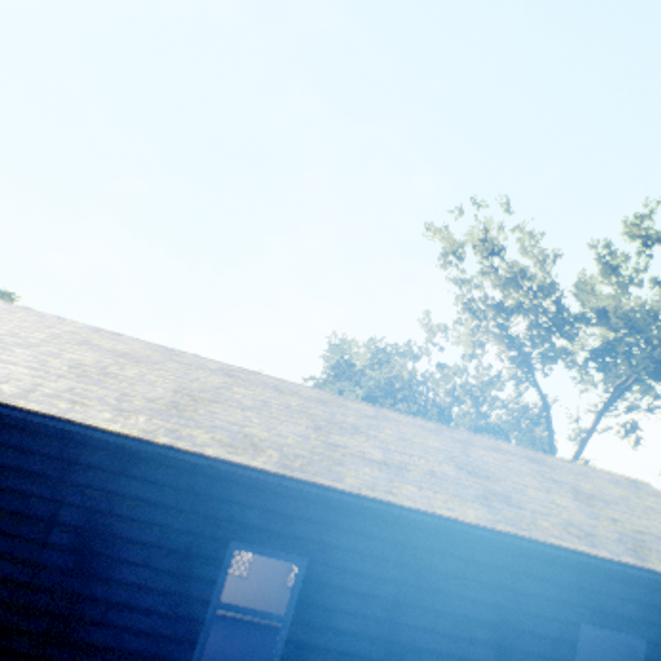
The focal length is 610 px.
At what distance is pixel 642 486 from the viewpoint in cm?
1293

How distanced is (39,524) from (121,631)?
1.66 metres

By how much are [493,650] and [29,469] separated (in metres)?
6.48

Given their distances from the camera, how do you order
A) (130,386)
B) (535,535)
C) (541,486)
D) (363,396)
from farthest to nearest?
(363,396) → (541,486) → (130,386) → (535,535)

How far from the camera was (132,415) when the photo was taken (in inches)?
313

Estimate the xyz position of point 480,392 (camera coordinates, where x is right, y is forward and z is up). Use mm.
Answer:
(8133, 31804, -3413)

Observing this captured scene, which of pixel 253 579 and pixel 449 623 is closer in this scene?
pixel 449 623

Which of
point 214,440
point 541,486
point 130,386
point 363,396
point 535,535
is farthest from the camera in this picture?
point 363,396

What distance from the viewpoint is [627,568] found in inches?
278

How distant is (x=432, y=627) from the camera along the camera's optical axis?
311 inches

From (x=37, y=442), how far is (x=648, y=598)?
28.4 feet

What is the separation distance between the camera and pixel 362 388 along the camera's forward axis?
75.2m

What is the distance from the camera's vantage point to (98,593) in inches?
311

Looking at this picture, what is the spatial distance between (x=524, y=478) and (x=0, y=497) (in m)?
7.74

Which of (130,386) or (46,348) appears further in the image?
(46,348)

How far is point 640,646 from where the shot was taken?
7.92m

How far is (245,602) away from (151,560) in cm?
1020

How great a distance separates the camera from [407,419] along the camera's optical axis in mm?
13254

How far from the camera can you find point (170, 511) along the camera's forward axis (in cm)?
821

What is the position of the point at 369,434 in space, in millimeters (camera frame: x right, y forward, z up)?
(725, 10541, -1840)

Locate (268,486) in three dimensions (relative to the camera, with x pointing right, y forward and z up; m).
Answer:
(-0.78, 8.35, -2.12)

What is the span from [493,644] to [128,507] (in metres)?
5.17

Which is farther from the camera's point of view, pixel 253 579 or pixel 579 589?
pixel 253 579
